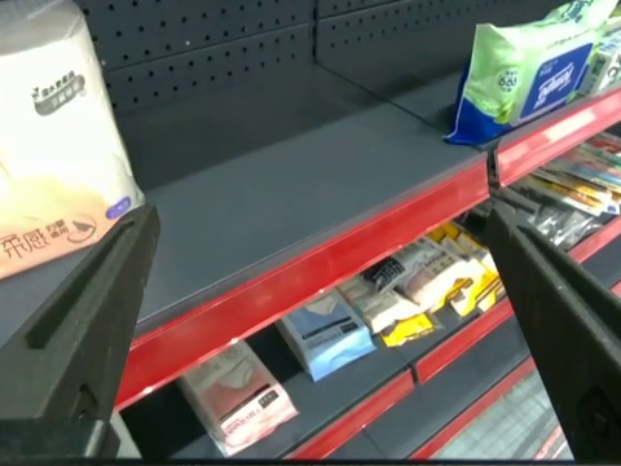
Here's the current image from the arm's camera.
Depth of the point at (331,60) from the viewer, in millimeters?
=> Somewhere near 627 millimeters.
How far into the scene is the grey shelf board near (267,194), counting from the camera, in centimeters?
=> 38.7 centimeters.
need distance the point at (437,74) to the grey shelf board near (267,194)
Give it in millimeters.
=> ~337 millimeters
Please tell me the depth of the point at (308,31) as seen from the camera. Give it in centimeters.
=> About 60.9 centimeters.
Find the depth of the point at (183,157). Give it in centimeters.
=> I'd say 43.7 centimeters.
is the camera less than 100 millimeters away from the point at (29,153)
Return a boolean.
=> False
